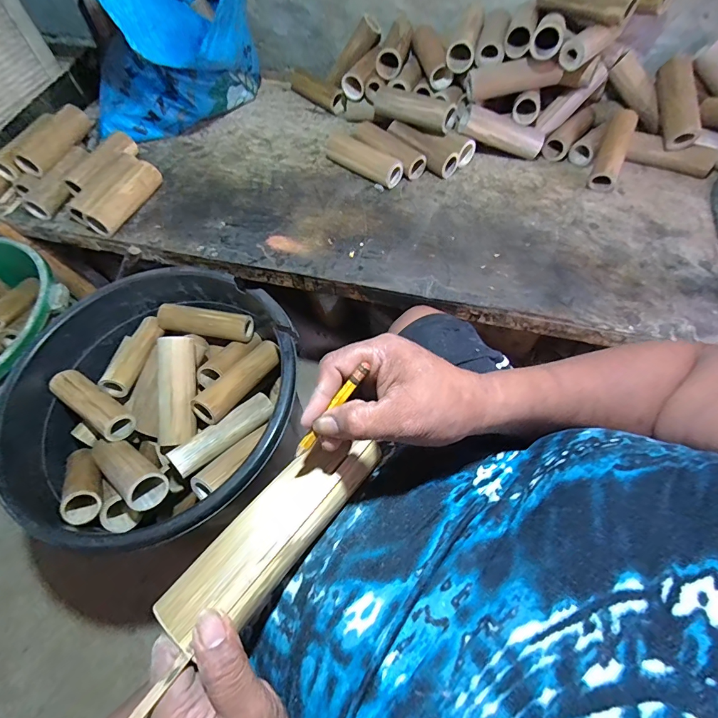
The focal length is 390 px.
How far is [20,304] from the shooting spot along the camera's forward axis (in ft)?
2.69

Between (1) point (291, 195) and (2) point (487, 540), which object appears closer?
(2) point (487, 540)

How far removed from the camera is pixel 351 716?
8.61 inches

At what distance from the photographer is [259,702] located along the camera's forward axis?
0.711 ft

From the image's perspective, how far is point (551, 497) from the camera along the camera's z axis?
0.794 feet

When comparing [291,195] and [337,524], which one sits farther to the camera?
[291,195]

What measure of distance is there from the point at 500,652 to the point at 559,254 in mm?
700

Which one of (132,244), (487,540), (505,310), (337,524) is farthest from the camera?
(132,244)

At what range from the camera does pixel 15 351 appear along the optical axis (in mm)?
698

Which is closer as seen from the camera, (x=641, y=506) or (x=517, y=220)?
(x=641, y=506)

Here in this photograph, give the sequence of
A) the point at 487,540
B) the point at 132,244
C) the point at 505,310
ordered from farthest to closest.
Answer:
1. the point at 132,244
2. the point at 505,310
3. the point at 487,540

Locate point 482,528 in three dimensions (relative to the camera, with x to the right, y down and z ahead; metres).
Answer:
(0.082, 0.113, 0.257)

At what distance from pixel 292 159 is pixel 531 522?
91.0cm

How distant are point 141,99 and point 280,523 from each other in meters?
1.02

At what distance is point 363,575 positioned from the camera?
0.861 feet

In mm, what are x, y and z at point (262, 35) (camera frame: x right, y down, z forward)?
(-256, -856, 1019)

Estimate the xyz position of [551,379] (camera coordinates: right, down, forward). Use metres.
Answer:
(0.148, 0.016, 0.297)

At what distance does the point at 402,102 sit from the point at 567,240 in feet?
1.49

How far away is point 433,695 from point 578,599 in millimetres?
90

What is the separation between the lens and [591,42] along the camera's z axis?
0.80 meters

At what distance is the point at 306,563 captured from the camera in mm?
287

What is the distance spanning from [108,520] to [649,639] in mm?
685

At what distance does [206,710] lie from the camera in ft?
0.70
